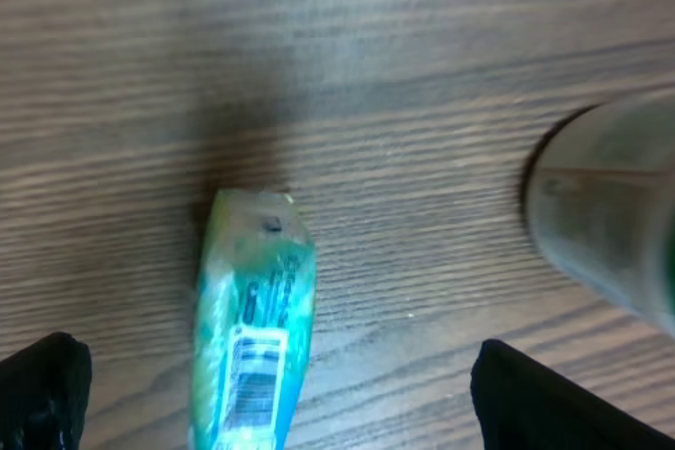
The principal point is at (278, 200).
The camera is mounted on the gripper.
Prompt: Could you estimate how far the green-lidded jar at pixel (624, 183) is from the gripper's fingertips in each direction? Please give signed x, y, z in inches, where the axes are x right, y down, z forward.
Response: (3.7, -1.5, 1.0)

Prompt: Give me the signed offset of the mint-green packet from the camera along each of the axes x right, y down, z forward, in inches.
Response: (-0.2, 0.5, 4.4)

